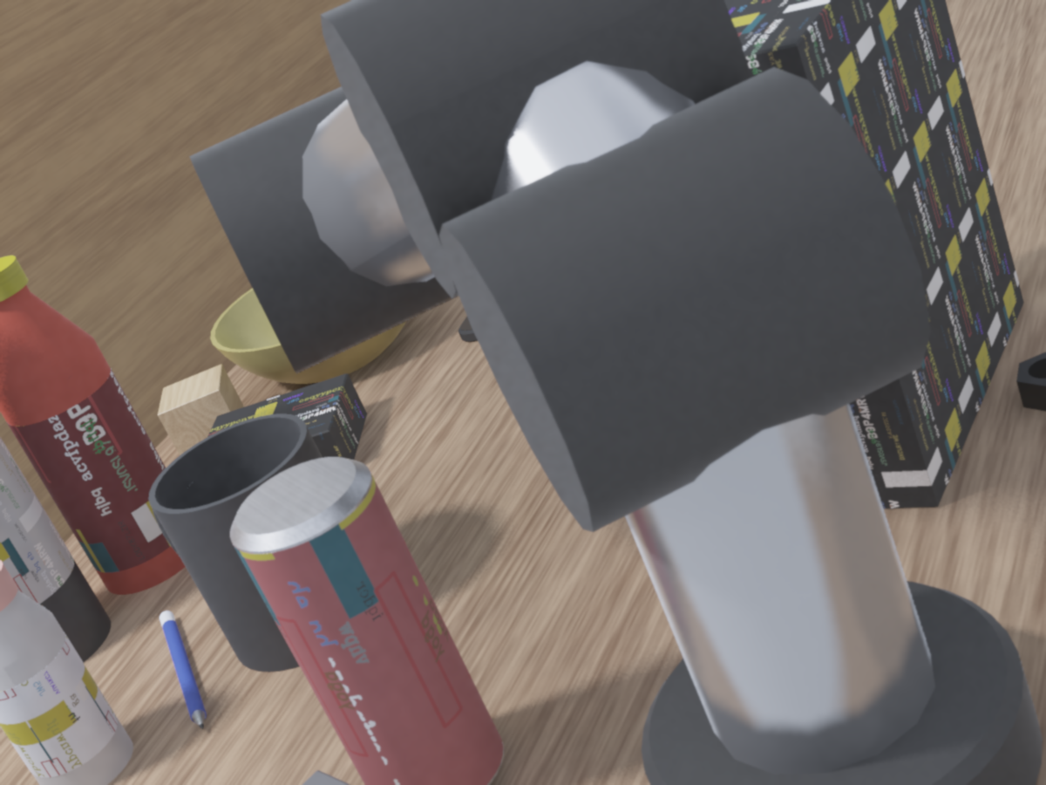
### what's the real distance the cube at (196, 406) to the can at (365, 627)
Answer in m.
approx. 0.422 m

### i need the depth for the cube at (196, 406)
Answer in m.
approx. 0.925 m

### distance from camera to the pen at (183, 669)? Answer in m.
approx. 0.724 m

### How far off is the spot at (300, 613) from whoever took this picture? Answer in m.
approx. 0.531 m

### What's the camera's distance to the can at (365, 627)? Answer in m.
approx. 0.534 m

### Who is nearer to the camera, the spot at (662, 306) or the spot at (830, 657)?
the spot at (662, 306)

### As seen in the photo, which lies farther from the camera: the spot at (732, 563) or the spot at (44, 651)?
the spot at (44, 651)

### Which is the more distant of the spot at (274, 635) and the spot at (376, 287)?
the spot at (274, 635)

